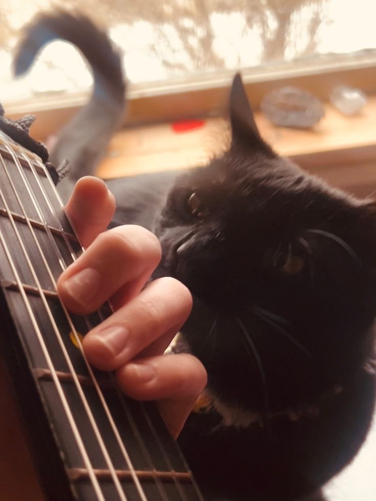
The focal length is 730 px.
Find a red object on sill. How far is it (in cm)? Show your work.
Pixel: (187, 125)
Opposite edges: (172, 128), (204, 122)
Apparent size = √((204 - 172)² + (128 - 122)²) = 33 px
Physical size ≈ 3.5 cm
Depth = focal length × physical size / apparent size = 730 × 3.5 / 33 = 77.4 cm
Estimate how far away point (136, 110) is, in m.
0.788
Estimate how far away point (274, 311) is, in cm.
51.1
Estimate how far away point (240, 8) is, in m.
0.750
